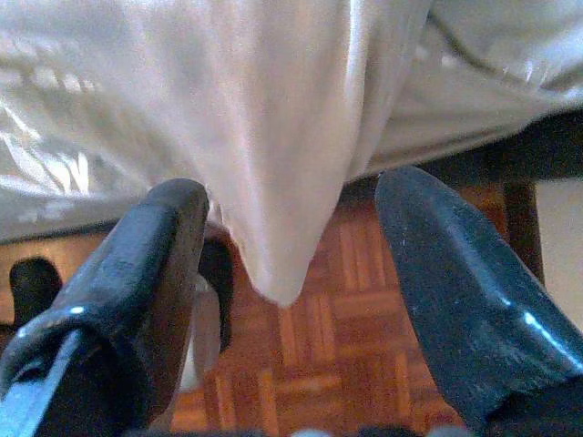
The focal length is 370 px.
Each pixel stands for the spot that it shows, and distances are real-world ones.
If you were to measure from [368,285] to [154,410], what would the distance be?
69.1 cm

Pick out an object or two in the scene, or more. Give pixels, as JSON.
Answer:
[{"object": "folded quilt", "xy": [291, 183]}]

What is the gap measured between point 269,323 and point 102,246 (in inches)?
26.97

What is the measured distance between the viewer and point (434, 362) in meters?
0.071

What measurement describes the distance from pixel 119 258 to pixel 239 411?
761 mm

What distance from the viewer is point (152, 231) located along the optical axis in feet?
0.217

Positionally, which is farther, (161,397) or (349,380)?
(349,380)

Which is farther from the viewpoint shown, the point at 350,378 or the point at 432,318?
the point at 350,378

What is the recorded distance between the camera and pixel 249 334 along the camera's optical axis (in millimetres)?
715

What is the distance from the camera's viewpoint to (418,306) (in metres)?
0.078

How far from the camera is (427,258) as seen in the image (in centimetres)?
7.2

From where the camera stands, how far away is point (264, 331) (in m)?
0.717

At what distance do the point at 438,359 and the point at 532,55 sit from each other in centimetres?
20.9

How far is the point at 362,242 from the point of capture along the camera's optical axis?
2.358ft

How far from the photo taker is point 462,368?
6.2 centimetres

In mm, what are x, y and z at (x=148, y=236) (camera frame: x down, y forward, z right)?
(4, 65, -25)

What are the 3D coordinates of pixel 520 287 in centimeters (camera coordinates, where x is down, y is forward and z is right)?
(1.1, 5.6, 3.6)

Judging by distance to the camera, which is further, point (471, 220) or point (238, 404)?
point (238, 404)
